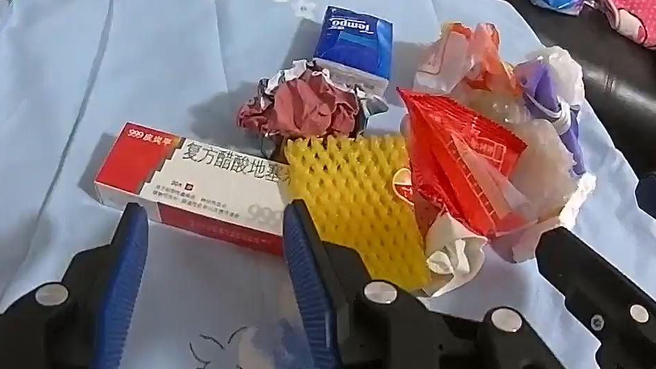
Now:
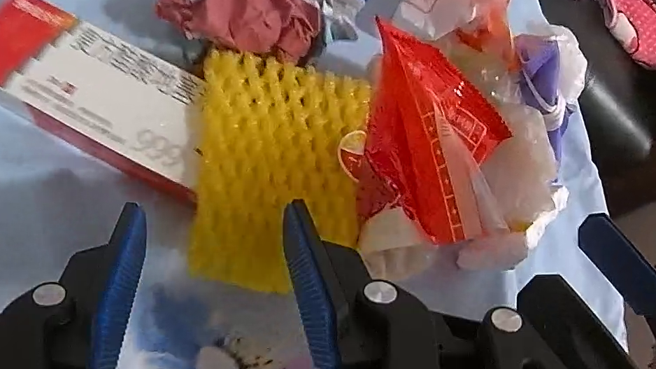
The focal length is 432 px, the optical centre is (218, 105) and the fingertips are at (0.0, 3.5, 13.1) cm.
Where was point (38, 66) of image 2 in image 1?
[161, 175]
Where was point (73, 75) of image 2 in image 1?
[189, 177]
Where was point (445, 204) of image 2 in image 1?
[485, 210]
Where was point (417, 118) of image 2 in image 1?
[446, 153]
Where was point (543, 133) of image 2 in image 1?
[553, 136]
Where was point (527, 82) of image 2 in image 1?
[531, 101]
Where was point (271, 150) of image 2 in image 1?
[346, 197]
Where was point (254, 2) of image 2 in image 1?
[308, 100]
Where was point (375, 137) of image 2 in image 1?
[418, 173]
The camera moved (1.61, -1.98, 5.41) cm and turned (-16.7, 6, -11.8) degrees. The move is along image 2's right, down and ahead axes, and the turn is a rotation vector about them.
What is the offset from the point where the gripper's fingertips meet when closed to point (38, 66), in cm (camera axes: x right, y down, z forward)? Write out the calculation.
Same point in image 1: (161, 175)
Lens distortion: too large to triangulate
Depth: about 14.4 cm
Right of the camera: about -6.4 cm
Down from the camera: about -1.4 cm
From the fingertips = (right, down, depth) - fingertips = (-6.4, -1.4, 14.4) - (0.0, 3.5, 13.1) = (-6.4, -4.9, 1.3) cm
Between the fingers? no
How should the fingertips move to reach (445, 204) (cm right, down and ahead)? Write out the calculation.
Same point in image 1: (485, 210)
Lens distortion: too large to triangulate
Depth: about 12.5 cm
Right of the camera: about 7.5 cm
Down from the camera: about 3.2 cm
From the fingertips = (right, down, depth) - fingertips = (7.5, 3.2, 12.5) - (0.0, 3.5, 13.1) = (7.5, -0.3, -0.6) cm
Between the fingers? no
